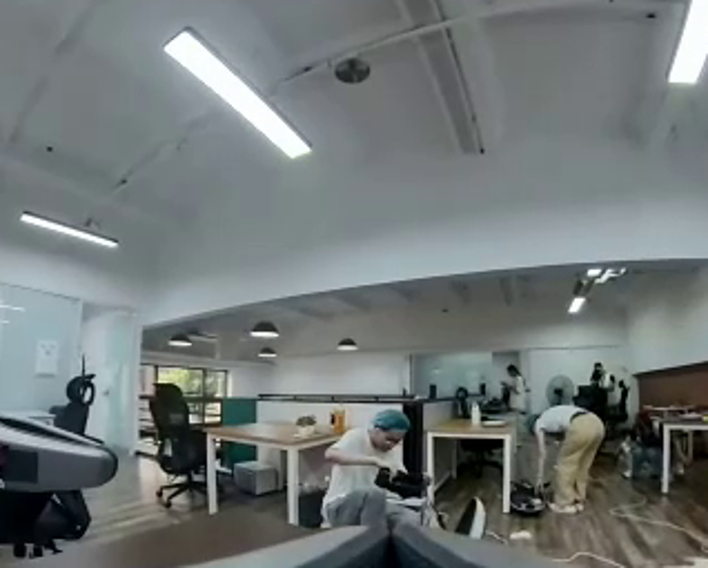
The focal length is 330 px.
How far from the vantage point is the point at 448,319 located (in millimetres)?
5195

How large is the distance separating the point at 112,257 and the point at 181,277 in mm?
1181

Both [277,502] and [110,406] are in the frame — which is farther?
[110,406]

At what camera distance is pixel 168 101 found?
9.554ft

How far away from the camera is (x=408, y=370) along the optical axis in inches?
193.85

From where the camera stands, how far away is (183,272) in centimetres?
489.7

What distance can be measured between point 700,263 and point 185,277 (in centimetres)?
602.9

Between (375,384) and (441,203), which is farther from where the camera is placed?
(375,384)

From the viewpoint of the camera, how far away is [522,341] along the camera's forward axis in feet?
16.14

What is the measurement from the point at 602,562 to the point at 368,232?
3343 mm

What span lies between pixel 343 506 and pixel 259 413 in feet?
7.24

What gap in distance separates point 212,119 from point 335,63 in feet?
5.54

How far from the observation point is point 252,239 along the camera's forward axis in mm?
4286

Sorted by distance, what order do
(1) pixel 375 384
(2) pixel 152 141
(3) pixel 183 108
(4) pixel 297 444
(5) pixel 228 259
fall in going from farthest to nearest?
(1) pixel 375 384, (5) pixel 228 259, (2) pixel 152 141, (3) pixel 183 108, (4) pixel 297 444

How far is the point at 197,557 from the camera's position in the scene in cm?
50.4

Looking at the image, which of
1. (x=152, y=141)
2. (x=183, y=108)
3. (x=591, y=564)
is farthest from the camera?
(x=152, y=141)

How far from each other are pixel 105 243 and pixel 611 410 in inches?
303.75

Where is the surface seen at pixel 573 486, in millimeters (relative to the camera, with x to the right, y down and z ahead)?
(1885, 1672, 2162)

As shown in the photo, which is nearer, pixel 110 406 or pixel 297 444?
pixel 297 444

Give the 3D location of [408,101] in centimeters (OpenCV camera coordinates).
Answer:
(44.4, -162.5, 289.0)

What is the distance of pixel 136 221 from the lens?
4.91m

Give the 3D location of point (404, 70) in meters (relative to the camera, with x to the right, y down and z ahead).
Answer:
(0.359, -1.730, 2.579)

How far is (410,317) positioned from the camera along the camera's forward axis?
5.34 m
